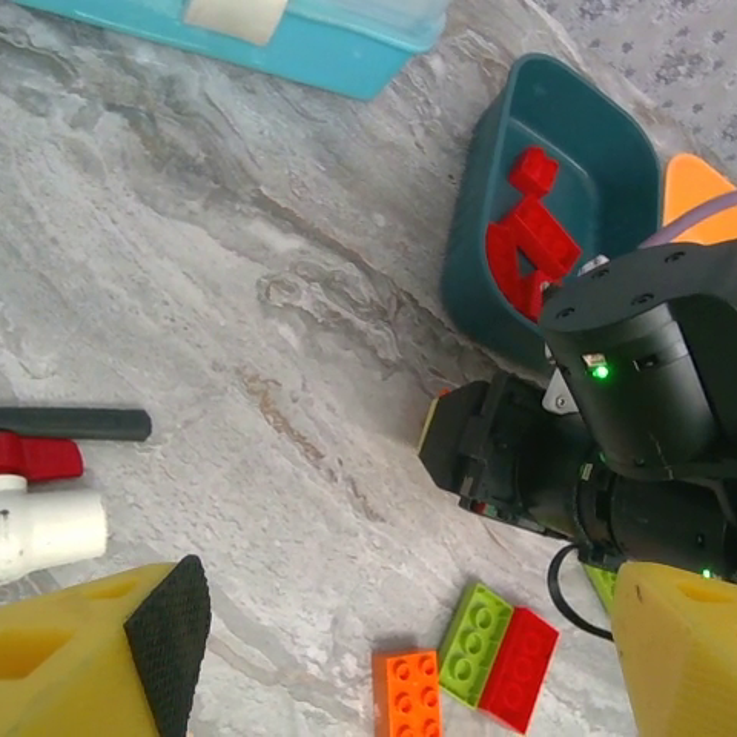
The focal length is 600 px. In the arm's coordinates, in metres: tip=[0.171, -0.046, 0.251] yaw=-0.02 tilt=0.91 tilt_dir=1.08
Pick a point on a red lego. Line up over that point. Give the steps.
Red lego: pixel (518, 674)
Spot straight below the gripper: (155, 581)
Gap right in the image ~ 0.208 m
Gap up in the image ~ -0.053 m
Image right, in the arm's axes = (cos(yaw), sin(yaw)) = (cos(-0.02), sin(-0.02)) = (1.000, -0.020)
Image up, in the arm's axes = (-sin(yaw), cos(yaw)) = (0.020, 1.000)
Move = gap right * image right + gap up * image up = 0.208 * (1.000, -0.020) + (-0.053) * (0.020, 1.000) = (0.207, -0.057) m
New position = tip + move = (0.171, -0.046) + (0.207, -0.057) = (0.378, -0.103) m
Distance to move = sqrt(0.207**2 + (-0.057)**2) = 0.215 m
Already lined up (within 0.02 m)? 0.215 >= 0.02, so no
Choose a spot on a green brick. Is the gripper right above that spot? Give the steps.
Green brick: pixel (467, 653)
Spot straight below the gripper: (155, 581)
Gap right in the image ~ 0.178 m
Gap up in the image ~ -0.039 m
Image right, in the arm's axes = (cos(yaw), sin(yaw)) = (cos(-0.02), sin(-0.02)) = (1.000, -0.020)
Image up, in the arm's axes = (-sin(yaw), cos(yaw)) = (0.020, 1.000)
Move = gap right * image right + gap up * image up = 0.178 * (1.000, -0.020) + (-0.039) * (0.020, 1.000) = (0.177, -0.043) m
New position = tip + move = (0.171, -0.046) + (0.177, -0.043) = (0.348, -0.089) m
Distance to move = sqrt(0.177**2 + (-0.043)**2) = 0.182 m
Lined up (within 0.02 m)? 0.182 >= 0.02, so no
